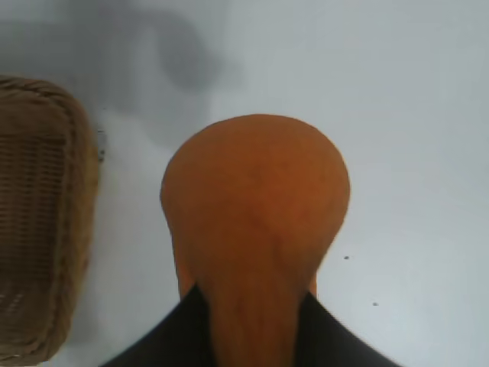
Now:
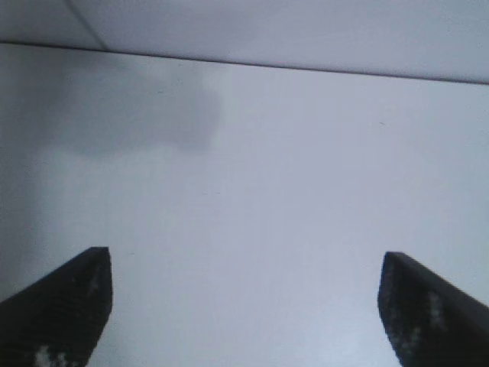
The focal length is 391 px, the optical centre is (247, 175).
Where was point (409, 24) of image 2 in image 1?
out of view
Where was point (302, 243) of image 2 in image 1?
[419, 143]
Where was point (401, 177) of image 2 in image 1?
out of view
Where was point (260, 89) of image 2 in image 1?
out of view
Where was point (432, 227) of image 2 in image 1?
out of view
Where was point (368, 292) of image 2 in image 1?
[476, 195]
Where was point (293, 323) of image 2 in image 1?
[400, 213]
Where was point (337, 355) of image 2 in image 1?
[437, 246]
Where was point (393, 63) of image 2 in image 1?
out of view
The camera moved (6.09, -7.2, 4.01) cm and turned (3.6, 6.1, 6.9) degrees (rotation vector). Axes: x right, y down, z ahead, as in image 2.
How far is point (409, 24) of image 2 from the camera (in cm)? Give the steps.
In image 1: out of view, so can't triangulate
Depth by eye ≈ 23.8 cm
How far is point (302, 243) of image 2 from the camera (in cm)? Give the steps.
In image 1: (419, 143)
Lens distortion: small
Without the rotation = (419, 143) rotated by (-3.6, -6.1, -6.9) degrees = (367, 151)
Shift in y = 151 − 243 = -92 px
Pixels from centre = 151 − 175 = -24 px
Depth = (focal length × move down − pixels from centre × move ahead) ÷ shift = (391 × (-7.2) − (-24) × 4.01) ÷ (-92) = (-2815.2 − (-96.24)) ÷ (-92) = -2718.96 ÷ (-92) = 29.6 cm
